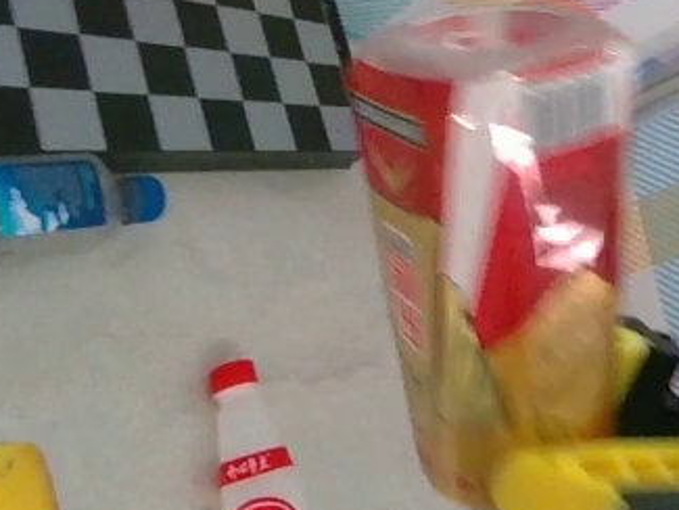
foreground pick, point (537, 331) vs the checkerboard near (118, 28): Point (537, 331).
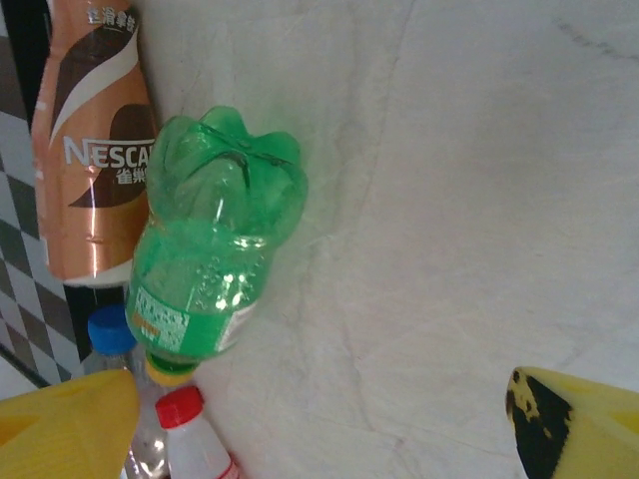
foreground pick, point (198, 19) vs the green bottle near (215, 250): The green bottle near (215, 250).
